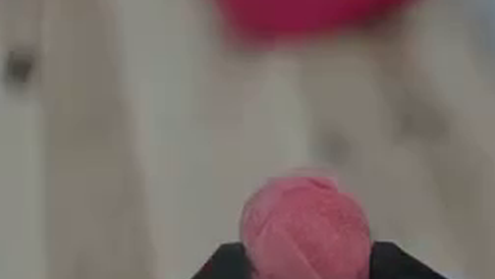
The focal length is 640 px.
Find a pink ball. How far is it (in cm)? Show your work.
Position in the image: (303, 223)
Endpoints: (252, 262), (368, 262)
Span in pixels = 368 - 252 = 116 px
Physical span ~ 1.8 cm
Distance from the camera = focal length * physical span / span in pixels = 640 * 1.8 / 116 = 9.9 cm
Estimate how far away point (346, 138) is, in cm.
33.1
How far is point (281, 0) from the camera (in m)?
0.37
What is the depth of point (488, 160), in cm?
32.9
